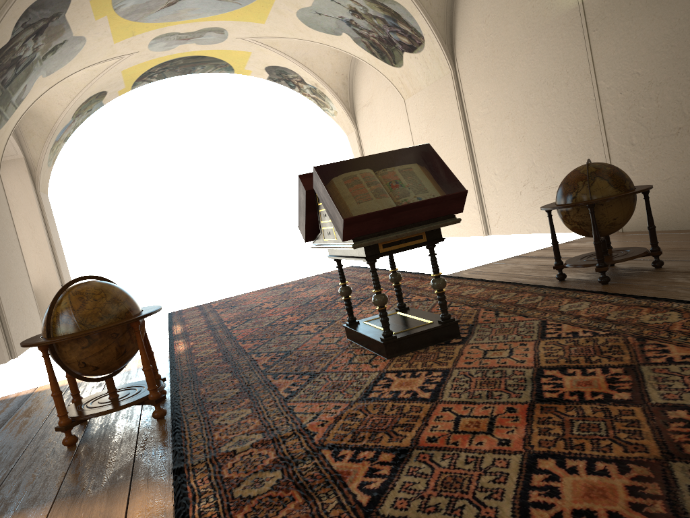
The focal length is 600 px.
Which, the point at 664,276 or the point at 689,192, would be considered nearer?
the point at 664,276

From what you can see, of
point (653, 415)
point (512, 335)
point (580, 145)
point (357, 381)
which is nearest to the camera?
point (653, 415)

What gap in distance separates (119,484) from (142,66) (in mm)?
17938

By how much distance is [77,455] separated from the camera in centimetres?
503

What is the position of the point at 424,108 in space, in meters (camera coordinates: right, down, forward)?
(2.23, -4.51, 16.65)

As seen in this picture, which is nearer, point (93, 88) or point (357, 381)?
point (357, 381)

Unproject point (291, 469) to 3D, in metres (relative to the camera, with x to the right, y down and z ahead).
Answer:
(-0.33, 1.23, 3.72)

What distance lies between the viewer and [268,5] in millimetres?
16066

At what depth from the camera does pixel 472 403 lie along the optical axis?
4.13m

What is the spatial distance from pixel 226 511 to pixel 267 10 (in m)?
15.7

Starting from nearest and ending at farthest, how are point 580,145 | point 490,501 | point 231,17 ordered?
1. point 490,501
2. point 580,145
3. point 231,17

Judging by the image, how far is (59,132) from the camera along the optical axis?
63.8 feet

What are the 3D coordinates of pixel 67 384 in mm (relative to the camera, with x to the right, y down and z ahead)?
(-3833, 1559, 8238)

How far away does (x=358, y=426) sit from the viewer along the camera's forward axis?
13.7ft

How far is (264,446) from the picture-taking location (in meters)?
4.19

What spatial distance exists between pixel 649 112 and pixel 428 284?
14.5ft

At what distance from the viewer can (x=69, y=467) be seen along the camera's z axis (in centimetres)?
480

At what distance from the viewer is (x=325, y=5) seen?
51.2 ft

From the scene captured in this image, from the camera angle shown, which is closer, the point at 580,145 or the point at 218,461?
the point at 218,461

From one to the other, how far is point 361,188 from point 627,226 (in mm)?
6909

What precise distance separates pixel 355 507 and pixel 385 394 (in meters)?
1.70

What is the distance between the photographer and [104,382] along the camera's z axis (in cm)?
777

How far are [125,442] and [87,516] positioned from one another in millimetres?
1340
